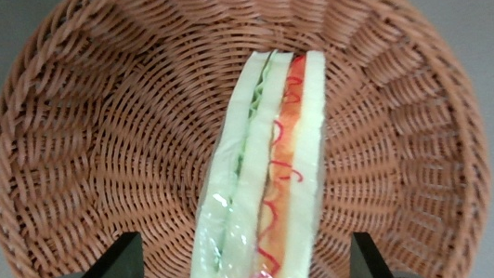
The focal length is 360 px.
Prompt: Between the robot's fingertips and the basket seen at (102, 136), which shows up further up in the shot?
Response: the basket seen at (102, 136)

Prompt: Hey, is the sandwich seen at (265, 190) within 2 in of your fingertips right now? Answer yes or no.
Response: yes

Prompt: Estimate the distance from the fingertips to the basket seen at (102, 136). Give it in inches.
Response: 5.9

